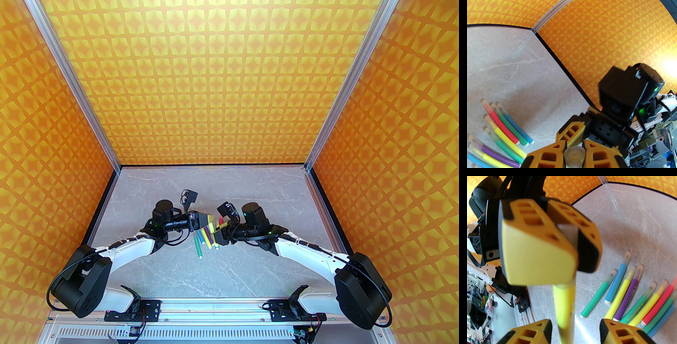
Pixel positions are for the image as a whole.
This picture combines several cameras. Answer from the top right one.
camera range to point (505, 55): 33.4cm
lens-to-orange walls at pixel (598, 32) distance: 59.1cm
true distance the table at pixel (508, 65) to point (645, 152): 371.1cm
